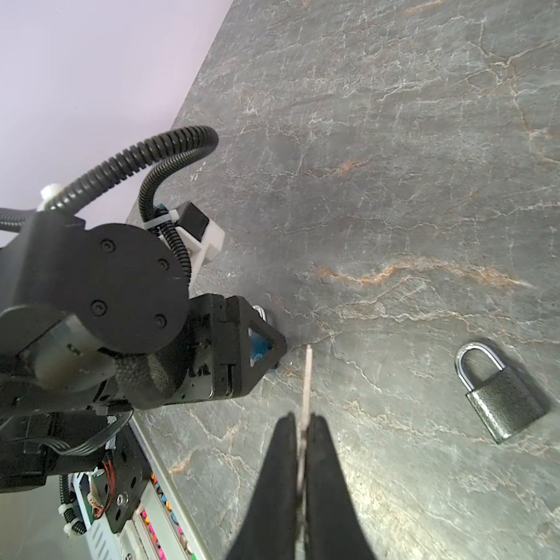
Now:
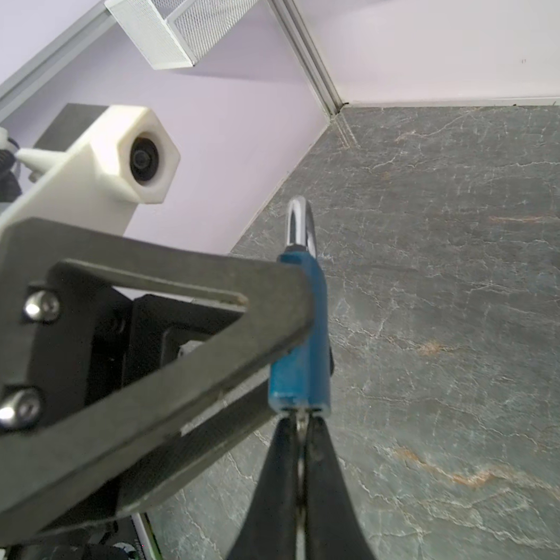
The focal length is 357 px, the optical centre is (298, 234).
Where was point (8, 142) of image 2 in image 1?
moved
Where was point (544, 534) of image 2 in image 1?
[438, 306]
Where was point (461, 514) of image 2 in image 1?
[367, 310]
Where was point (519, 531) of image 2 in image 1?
[416, 309]
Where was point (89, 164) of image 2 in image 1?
moved
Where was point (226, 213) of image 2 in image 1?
[155, 96]
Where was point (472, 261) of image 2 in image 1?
[387, 65]
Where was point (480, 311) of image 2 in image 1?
[392, 115]
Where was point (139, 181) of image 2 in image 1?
moved
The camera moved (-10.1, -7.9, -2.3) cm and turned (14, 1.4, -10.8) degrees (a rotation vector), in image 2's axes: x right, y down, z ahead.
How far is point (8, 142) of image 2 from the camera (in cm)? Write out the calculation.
Same point in image 1: it moved, so can't triangulate
Depth ≈ 14.7 cm
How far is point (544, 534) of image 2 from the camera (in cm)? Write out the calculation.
Same point in image 1: (438, 306)
Lens distortion: small, but non-square pixels can throw off triangulation
Depth ≈ 25.9 cm
